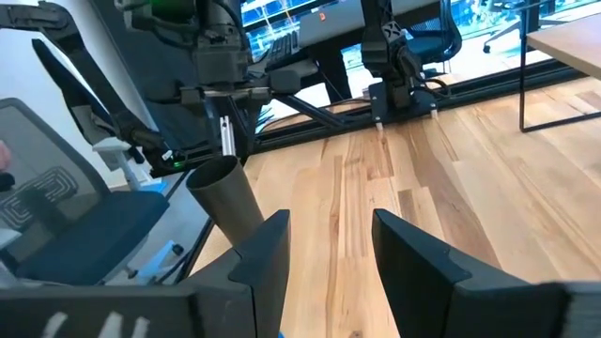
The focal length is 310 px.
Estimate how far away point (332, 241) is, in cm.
41.6
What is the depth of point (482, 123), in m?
0.53
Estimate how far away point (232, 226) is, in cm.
42.4
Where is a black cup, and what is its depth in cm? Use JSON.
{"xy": [218, 184], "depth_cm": 38.4}
